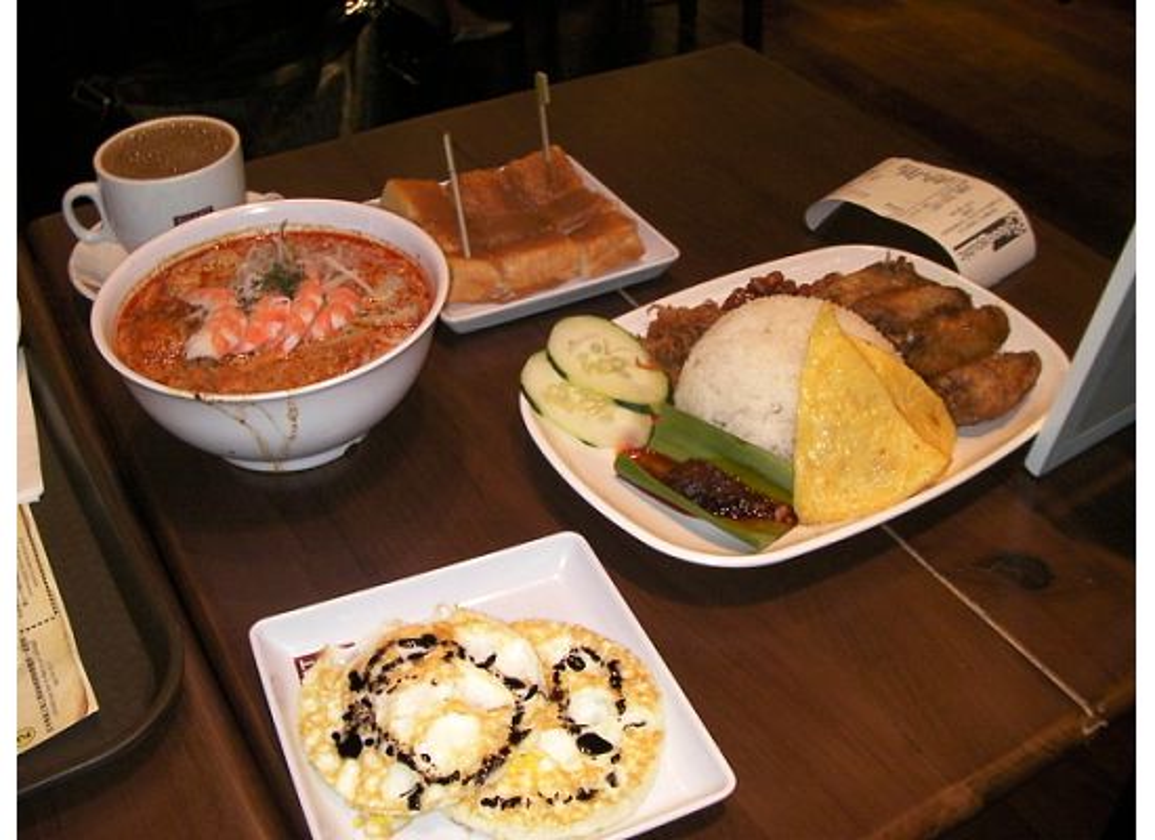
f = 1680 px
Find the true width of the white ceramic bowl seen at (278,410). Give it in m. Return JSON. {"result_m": 0.174}
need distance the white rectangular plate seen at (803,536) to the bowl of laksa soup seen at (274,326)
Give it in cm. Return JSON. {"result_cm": 31.2}
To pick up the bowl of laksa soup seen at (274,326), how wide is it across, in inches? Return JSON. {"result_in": 7.6}
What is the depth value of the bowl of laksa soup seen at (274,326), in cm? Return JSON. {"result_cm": 93.1}
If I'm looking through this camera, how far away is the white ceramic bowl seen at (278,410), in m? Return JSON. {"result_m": 0.880}
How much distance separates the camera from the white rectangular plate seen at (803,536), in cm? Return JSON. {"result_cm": 88.6}
